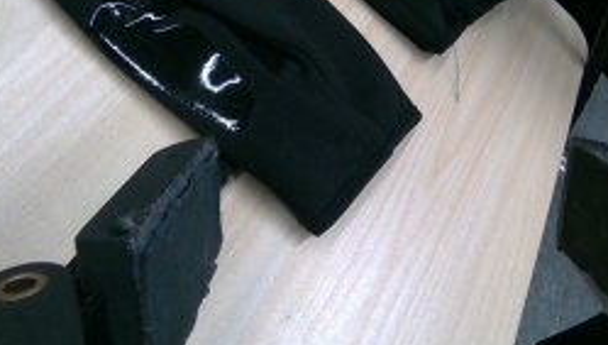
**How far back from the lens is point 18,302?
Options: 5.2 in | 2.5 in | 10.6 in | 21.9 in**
2.5 in

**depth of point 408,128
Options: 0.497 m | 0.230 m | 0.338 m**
0.230 m

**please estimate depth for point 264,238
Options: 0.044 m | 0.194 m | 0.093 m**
0.194 m

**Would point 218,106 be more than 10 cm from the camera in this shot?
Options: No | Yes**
Yes

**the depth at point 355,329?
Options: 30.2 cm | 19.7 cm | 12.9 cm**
19.7 cm

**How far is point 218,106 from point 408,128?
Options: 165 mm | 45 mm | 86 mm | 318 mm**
86 mm

